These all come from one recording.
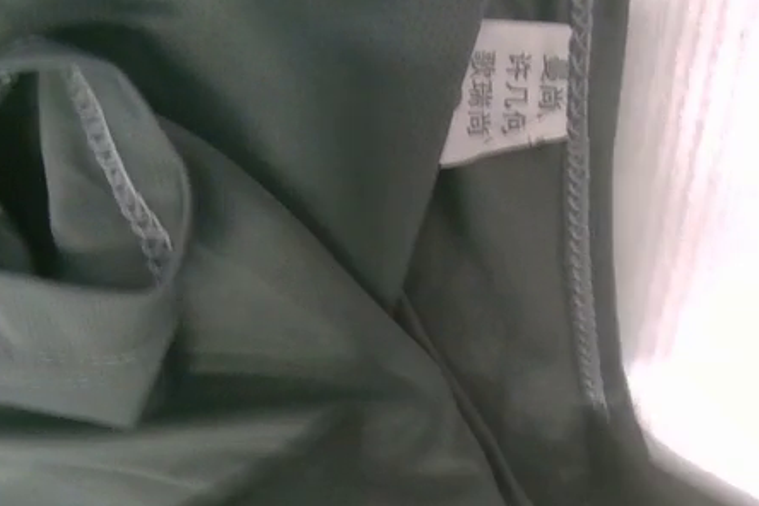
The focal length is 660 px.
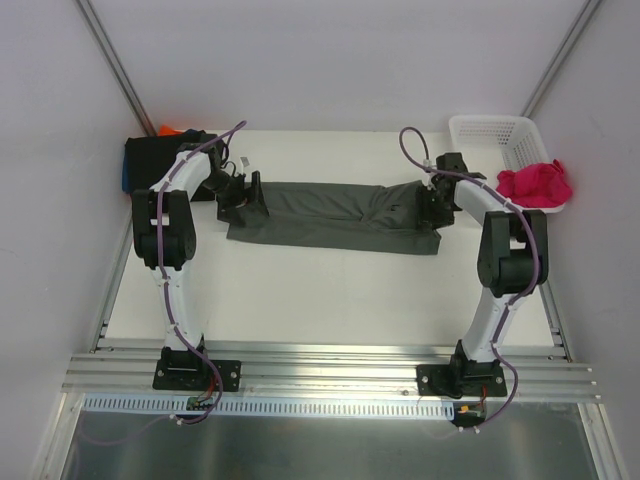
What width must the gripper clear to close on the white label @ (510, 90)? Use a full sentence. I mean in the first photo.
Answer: The white label @ (510, 90) measures 20 millimeters across.
